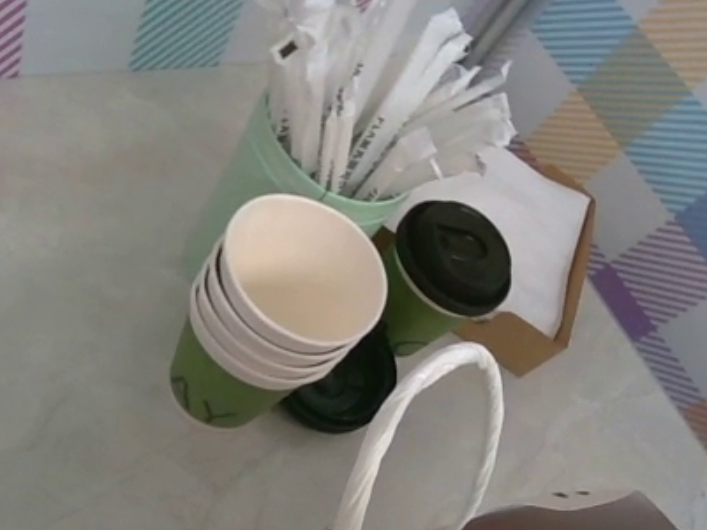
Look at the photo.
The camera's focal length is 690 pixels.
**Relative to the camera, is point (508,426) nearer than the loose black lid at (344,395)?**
no

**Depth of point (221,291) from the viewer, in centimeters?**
roughly 33.5 cm

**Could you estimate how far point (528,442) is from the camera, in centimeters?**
roughly 56.2 cm

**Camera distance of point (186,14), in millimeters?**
roughly 563 mm

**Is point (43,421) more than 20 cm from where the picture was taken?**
yes

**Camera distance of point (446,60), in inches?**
roughly 16.1 in

